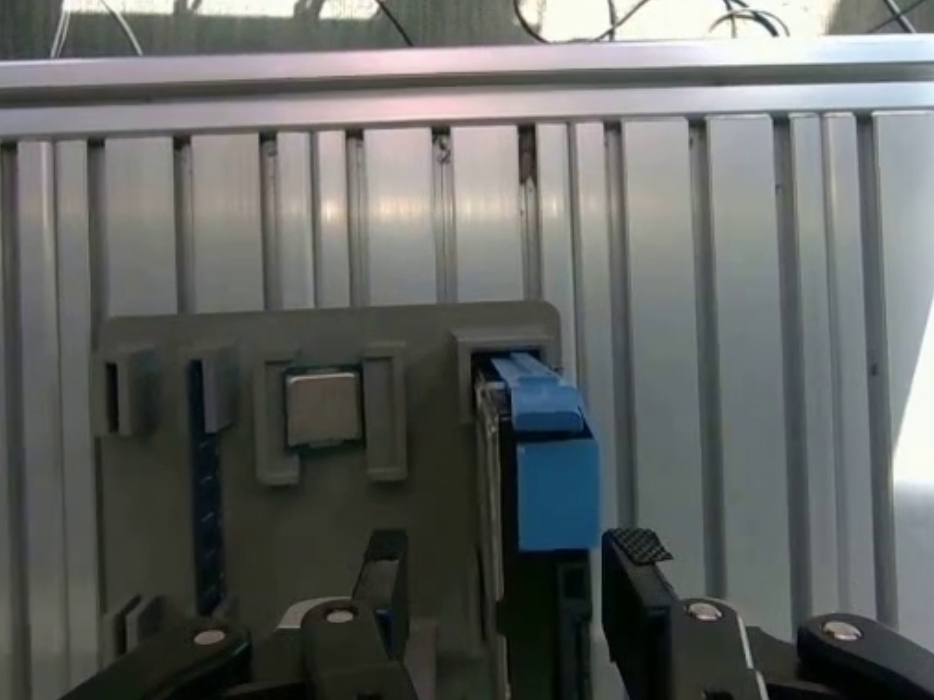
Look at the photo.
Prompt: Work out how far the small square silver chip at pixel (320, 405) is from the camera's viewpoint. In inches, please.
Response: 12.5 inches.

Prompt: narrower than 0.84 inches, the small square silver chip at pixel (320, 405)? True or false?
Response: False.

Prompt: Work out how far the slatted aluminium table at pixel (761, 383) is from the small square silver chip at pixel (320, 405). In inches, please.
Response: 8.0 inches.

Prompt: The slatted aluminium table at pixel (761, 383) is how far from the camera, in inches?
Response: 13.4 inches.

